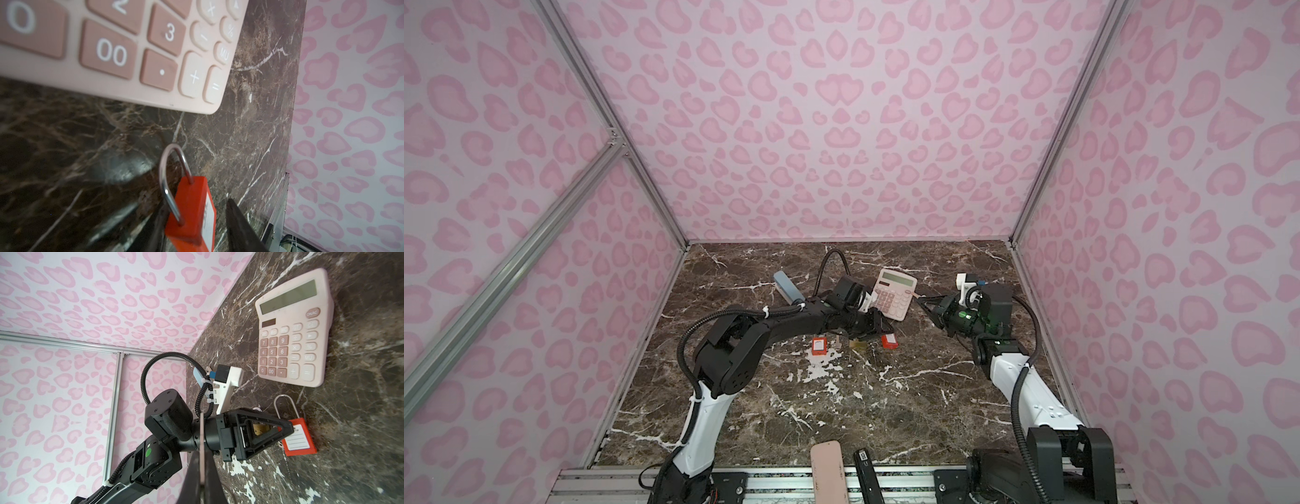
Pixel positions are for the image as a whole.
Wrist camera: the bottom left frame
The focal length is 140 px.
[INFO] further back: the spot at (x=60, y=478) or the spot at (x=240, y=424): the spot at (x=60, y=478)
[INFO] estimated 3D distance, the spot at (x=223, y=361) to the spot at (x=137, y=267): 371 millimetres
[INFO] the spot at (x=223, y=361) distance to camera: 467 millimetres
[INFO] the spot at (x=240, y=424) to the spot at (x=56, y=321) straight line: 866 millimetres
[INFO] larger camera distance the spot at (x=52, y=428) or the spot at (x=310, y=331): the spot at (x=52, y=428)
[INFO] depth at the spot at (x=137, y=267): 421 millimetres
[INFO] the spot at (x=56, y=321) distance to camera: 625 millimetres
